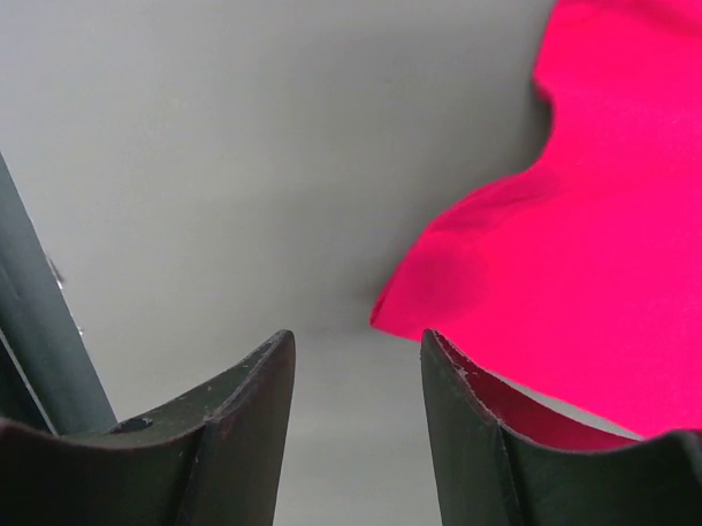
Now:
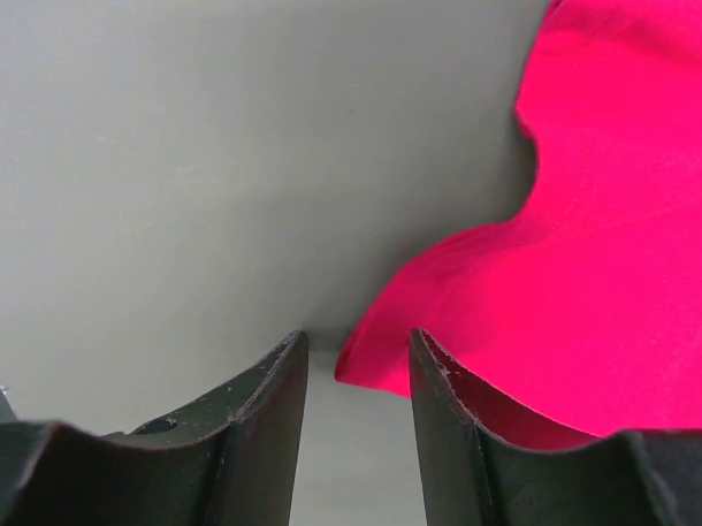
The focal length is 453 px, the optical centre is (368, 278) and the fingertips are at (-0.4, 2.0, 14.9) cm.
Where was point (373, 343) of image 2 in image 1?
[404, 293]
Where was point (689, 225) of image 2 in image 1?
[696, 182]
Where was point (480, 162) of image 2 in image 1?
[501, 124]
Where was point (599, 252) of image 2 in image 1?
[610, 207]
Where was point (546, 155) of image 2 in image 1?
[561, 116]
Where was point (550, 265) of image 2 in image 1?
[566, 218]
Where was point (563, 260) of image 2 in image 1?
[577, 214]
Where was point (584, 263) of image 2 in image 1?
[597, 217]
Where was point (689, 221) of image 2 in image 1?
[696, 179]
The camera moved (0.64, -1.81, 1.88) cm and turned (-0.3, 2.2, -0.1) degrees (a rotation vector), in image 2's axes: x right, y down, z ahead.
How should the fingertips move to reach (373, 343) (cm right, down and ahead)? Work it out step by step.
In image 1: (404, 293)
Lens distortion: small
With the camera's turn undone = (404, 293) rotated by (0.3, -2.2, 0.1) degrees = (387, 291)
Shift in y = 291 - 343 = -52 px
Pixels from centre = 291 - 278 = 13 px
Depth = (focal length * move down - pixels from centre * move ahead) / shift = (453 * (-1.81) - 13 * 1.88) / (-52) = (-819.93 - 24.44) / (-52) = -844.37 / (-52) = 16.2 cm
Right of the camera = (x - centre x) * depth / focal length = (373 - 368) * 16.2 / 453 = 0.2 cm
Down from the camera = (y - centre y) * depth / focal length = (343 - 278) * 16.2 / 453 = 2.3 cm
Offset = (right, down, depth) - fingertips = (0.2, 2.3, 16.2) - (-0.4, 2.0, 14.9) = (0.6, 0.3, 1.3) cm
Between the fingers? maybe
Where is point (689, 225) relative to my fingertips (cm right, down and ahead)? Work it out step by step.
In image 1: (696, 182)
Lens distortion: small
With the camera's turn undone = (696, 182) rotated by (0.3, -2.2, 0.1) degrees = (671, 183)
Shift in y = 183 - 225 = -42 px
Pixels from centre = 183 - 278 = -95 px
Depth = (focal length * move down - pixels from centre * move ahead) / shift = (453 * (-1.81) - (-95) * 1.88) / (-42) = (-819.93 - (-178.6)) / (-42) = -641.33 / (-42) = 15.3 cm
Right of the camera: about 11.0 cm
Down from the camera: about -1.9 cm
Offset = (right, down, depth) - fingertips = (11.0, -1.9, 15.3) - (-0.4, 2.0, 14.9) = (11.4, -3.9, 0.4) cm
Between the fingers? no
